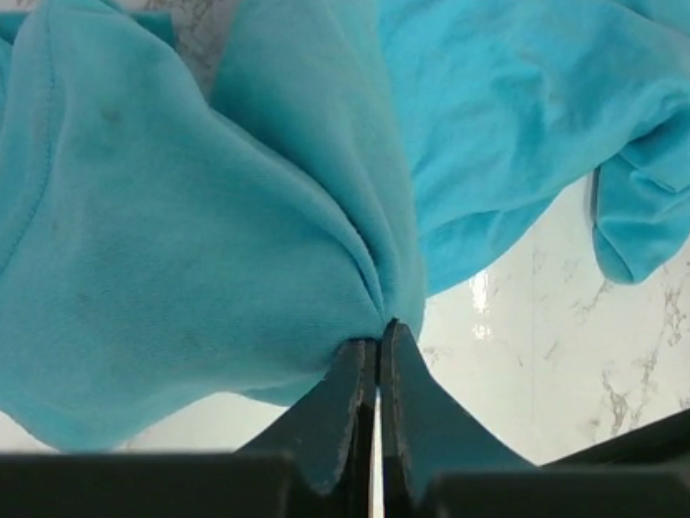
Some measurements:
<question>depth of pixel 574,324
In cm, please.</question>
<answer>It's about 39.0 cm away.</answer>
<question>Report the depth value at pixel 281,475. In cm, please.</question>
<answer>Pixel 281,475 sits about 3.6 cm away.</answer>
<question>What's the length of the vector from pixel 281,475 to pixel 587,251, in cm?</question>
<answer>Around 37.6 cm.</answer>
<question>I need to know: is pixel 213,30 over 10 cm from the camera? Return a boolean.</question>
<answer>true</answer>
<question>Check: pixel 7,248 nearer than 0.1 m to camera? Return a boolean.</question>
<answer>false</answer>
